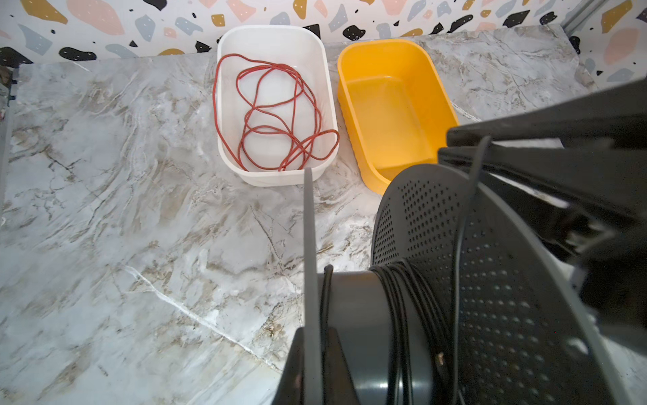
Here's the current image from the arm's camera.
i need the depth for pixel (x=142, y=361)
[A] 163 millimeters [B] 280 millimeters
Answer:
[B]
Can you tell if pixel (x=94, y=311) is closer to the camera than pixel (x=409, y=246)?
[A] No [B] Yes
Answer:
[A]
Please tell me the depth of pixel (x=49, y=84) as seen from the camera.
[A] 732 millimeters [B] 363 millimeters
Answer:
[B]
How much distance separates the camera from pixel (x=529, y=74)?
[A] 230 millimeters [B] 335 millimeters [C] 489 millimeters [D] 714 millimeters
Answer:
[C]
